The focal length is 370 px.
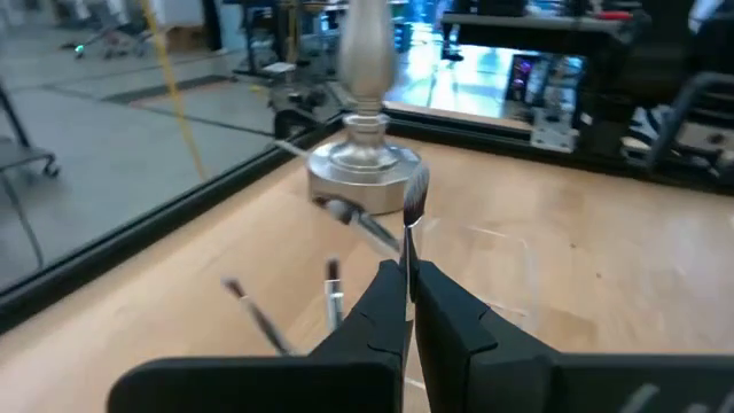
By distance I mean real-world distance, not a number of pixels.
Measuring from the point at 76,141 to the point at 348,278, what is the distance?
10.879 feet

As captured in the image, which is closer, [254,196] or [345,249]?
[345,249]

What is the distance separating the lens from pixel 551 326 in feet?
0.834

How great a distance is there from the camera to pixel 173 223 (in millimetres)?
338

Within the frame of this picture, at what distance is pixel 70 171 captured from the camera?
2309 millimetres

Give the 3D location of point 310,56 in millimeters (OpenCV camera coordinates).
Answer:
(-712, -1828, 4410)

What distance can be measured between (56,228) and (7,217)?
325mm

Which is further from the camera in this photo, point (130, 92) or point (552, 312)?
point (130, 92)

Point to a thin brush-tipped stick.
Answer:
[412, 220]

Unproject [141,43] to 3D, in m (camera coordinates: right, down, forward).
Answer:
(-3.428, -2.510, 5.517)

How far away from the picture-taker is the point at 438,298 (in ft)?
0.260

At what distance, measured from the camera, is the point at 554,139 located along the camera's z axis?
0.511m

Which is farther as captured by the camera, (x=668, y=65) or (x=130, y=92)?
(x=130, y=92)

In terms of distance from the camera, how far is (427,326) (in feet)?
0.274

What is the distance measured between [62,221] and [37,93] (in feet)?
9.711

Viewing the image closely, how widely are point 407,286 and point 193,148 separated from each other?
2.924 m

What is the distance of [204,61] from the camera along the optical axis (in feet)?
16.520

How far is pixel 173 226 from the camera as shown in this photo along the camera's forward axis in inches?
13.27
